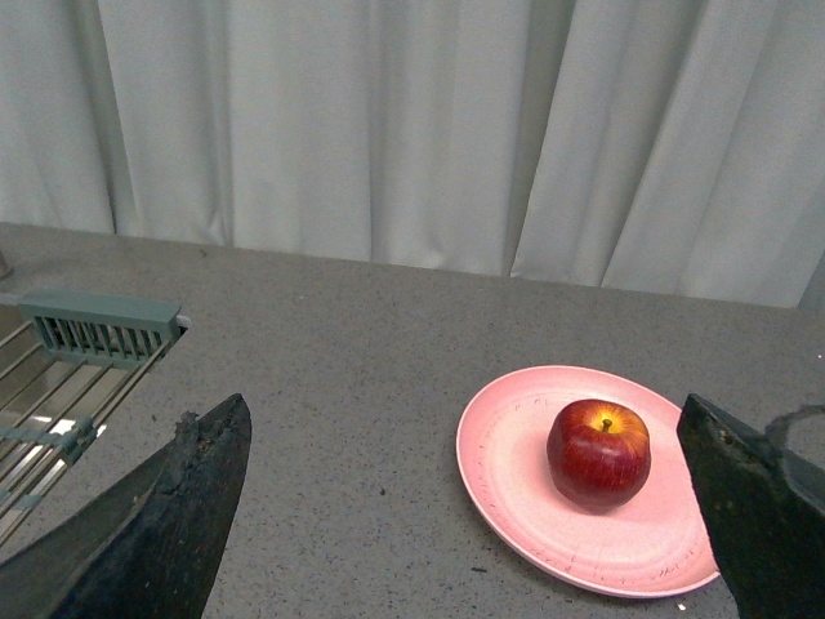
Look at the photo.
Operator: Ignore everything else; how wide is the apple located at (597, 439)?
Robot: 7.3cm
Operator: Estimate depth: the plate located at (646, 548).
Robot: 37.9cm
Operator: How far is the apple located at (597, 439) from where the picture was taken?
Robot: 37.3cm
